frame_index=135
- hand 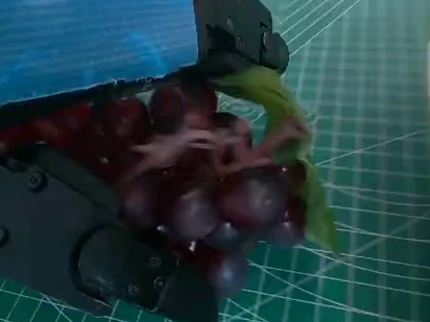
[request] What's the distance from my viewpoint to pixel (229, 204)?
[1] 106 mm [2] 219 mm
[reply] 1
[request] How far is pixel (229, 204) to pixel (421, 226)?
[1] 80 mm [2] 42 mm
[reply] 1
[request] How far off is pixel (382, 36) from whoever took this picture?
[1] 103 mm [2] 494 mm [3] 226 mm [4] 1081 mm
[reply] 3
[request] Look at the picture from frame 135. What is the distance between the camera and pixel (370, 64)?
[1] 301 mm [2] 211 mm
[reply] 2
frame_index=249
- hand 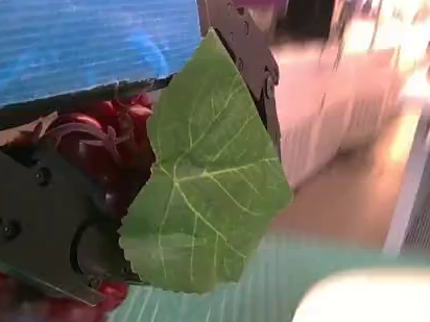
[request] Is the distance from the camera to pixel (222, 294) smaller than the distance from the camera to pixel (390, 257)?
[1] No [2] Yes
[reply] 2
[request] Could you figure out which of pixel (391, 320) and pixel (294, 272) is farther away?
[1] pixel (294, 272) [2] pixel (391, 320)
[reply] 1
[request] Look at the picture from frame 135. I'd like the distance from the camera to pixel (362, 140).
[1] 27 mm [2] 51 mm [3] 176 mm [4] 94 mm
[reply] 3
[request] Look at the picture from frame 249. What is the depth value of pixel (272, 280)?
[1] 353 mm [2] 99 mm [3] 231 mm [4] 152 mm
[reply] 1
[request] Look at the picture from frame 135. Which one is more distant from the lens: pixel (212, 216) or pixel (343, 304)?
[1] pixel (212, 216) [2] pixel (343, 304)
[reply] 2
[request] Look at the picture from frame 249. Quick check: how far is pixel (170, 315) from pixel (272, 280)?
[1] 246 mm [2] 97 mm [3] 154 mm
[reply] 2
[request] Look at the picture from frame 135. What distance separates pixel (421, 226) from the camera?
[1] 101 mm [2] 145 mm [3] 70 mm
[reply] 2
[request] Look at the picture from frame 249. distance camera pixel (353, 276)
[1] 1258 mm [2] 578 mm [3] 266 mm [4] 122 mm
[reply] 3
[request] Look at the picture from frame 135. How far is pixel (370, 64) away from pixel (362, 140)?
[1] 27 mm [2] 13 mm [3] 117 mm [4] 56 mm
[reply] 4
